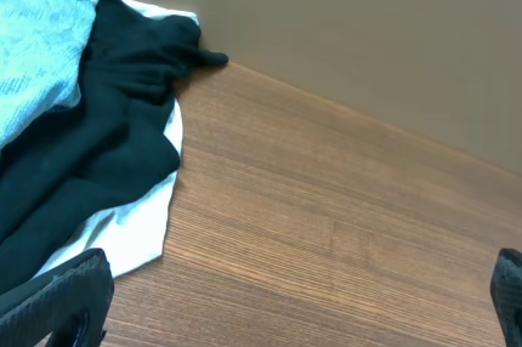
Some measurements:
the dark cloth at column 92, row 153 L-R distance from jaws (metres) = 0.153 left
the dark cloth at column 92, row 153 forward distance from tips along the gripper's axis (metres) = 0.175
